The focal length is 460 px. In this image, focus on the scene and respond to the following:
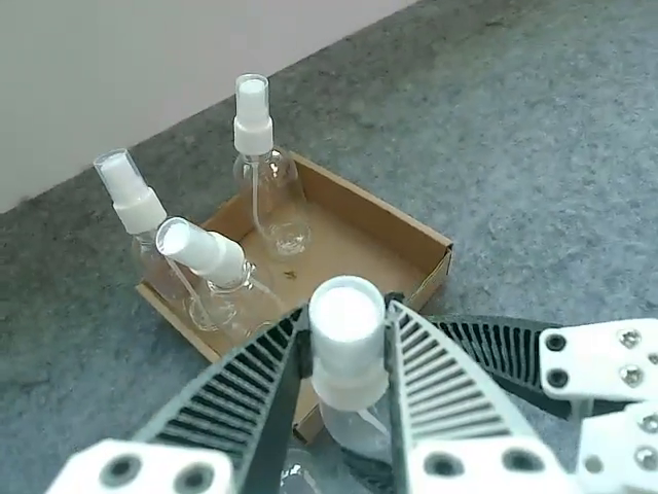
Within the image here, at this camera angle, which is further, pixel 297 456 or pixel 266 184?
pixel 266 184

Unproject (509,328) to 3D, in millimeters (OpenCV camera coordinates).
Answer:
(57, 26, 146)

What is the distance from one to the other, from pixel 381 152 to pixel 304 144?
65 millimetres

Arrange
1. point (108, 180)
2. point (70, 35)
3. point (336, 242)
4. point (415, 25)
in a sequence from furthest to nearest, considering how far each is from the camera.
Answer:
point (415, 25) > point (70, 35) > point (336, 242) > point (108, 180)

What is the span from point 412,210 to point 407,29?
0.675 ft

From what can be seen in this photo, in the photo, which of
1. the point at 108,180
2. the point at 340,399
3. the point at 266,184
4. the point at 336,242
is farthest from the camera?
the point at 336,242

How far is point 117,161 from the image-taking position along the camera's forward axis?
224mm

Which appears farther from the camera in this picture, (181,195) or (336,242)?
(181,195)

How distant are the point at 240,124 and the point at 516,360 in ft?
0.643

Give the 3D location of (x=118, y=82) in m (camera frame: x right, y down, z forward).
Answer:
(-0.191, -0.148, 0.424)

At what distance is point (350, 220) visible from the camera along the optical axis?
339mm

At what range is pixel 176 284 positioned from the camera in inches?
11.40

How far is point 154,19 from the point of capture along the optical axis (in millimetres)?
403

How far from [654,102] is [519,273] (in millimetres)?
188

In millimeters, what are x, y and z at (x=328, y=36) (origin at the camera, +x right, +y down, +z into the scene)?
(0, -207, 461)

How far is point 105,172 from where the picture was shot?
0.226 metres

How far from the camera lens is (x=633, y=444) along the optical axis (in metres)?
0.099

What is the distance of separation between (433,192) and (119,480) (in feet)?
0.985

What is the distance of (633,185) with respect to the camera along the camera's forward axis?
323 mm

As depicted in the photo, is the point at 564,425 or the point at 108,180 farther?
the point at 564,425

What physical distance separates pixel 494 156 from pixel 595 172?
7.0cm

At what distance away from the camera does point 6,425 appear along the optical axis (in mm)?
301

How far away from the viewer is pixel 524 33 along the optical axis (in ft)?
1.360
